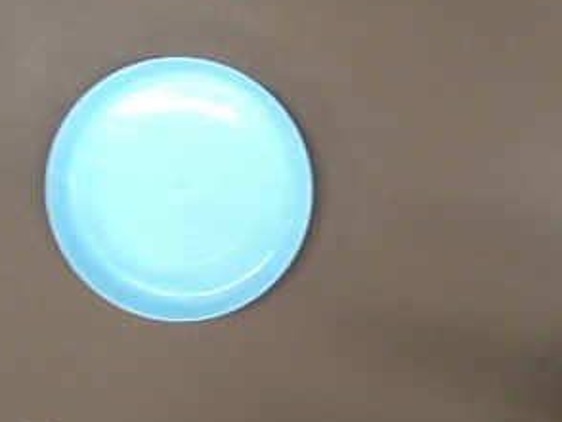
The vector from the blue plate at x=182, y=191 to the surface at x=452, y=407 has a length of 25.3 centimeters.
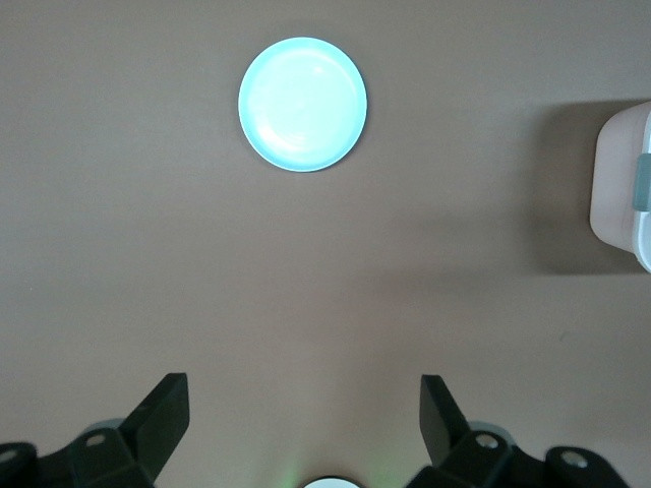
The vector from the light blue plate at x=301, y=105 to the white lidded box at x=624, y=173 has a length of 43.5 centimeters.
